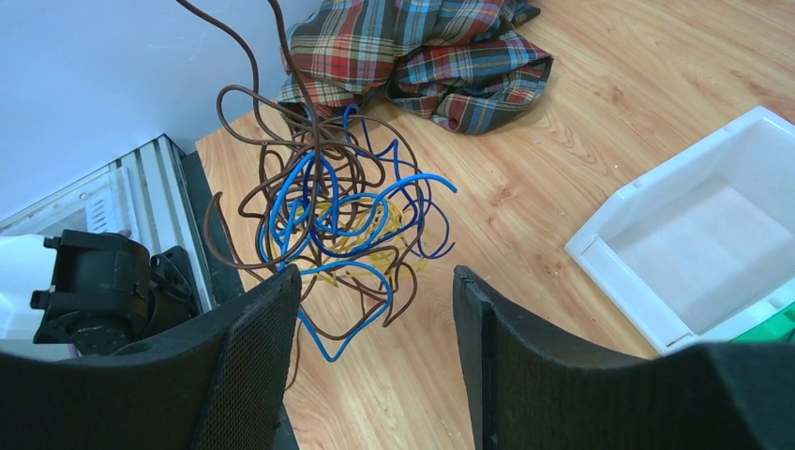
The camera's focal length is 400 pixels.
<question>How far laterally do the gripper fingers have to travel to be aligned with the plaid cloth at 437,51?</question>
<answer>Right by 54 mm</answer>
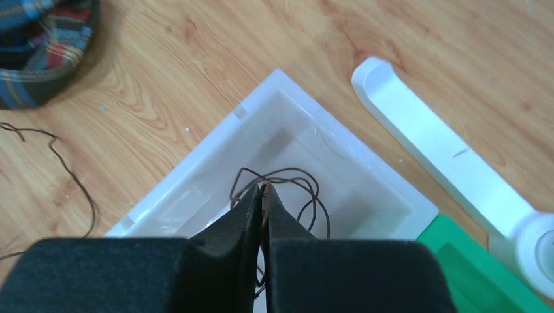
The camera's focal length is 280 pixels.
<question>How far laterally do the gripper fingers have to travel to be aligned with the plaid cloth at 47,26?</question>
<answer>Left by 189 mm</answer>
